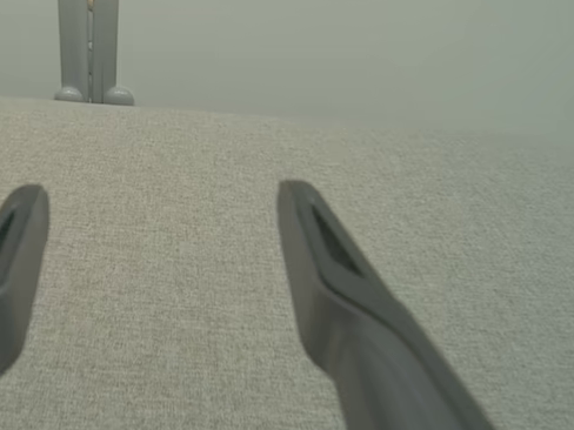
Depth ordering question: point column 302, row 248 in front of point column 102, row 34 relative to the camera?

yes

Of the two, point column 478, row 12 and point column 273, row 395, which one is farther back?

point column 478, row 12

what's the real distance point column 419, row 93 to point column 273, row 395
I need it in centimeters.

64.1

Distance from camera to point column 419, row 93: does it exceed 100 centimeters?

no

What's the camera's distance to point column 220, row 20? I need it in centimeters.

70.5

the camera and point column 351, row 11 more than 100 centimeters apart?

no

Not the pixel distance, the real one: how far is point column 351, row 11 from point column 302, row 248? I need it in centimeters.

68.7

